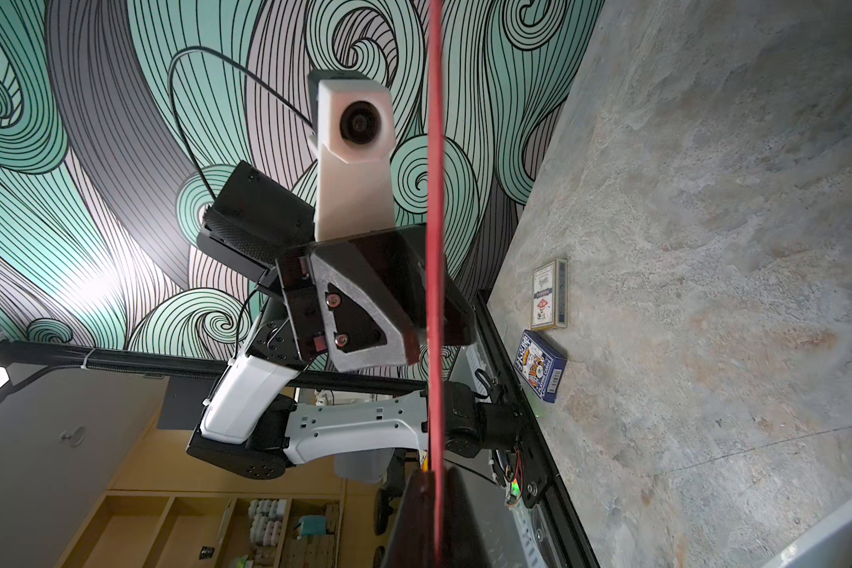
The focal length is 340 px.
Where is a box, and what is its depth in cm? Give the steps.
Pixel: (549, 280)
Endpoints: (548, 263), (548, 329)
Span in the image = 329 − 263 = 66 px
Actual span ≈ 8.7 cm
Distance = focal length × actual span ÷ span in the image = 340 × 8.7 ÷ 66 = 44.8 cm
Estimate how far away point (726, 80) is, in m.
0.288
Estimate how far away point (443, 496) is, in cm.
7.9
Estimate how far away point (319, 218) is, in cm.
19.6
